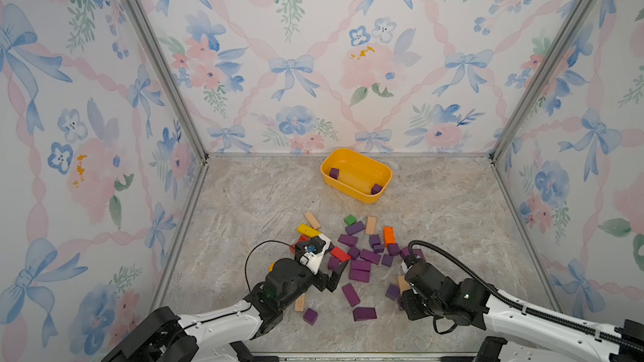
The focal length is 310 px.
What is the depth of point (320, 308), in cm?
85.9
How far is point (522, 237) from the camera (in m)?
1.014
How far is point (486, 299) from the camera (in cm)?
56.0
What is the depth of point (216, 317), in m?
0.530
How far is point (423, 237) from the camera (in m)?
1.006
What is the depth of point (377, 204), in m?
1.087
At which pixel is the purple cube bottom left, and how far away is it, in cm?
(310, 315), 82.5 cm
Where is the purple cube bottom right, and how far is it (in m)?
(393, 291), 0.866 m
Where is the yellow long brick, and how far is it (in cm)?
(308, 231), 100.2 cm
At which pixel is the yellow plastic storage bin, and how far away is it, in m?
(358, 172), 1.166 m
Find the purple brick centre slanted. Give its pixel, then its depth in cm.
(367, 255), 95.6 cm
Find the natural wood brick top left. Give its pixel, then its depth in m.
(313, 222), 1.025 m
